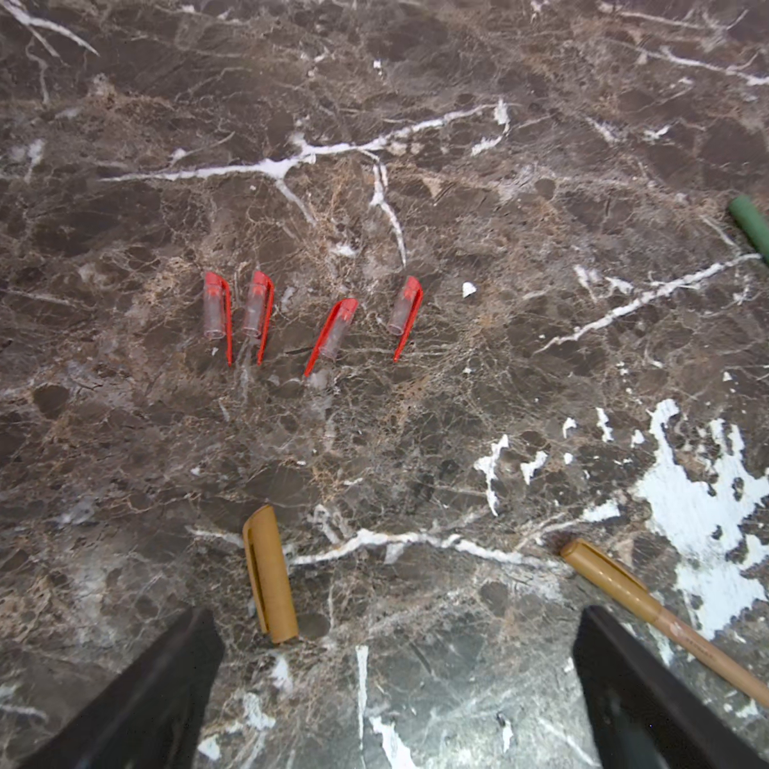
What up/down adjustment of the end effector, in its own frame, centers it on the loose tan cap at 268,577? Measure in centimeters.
down 8.3 centimeters
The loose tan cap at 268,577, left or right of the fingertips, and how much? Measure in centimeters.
left 5.8 centimeters
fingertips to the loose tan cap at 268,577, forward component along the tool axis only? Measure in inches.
approx. 3.4 inches
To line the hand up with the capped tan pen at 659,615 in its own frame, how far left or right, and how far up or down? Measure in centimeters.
right 14.7 centimeters / down 12.3 centimeters
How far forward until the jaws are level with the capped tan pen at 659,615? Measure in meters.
approx. 0.093 meters
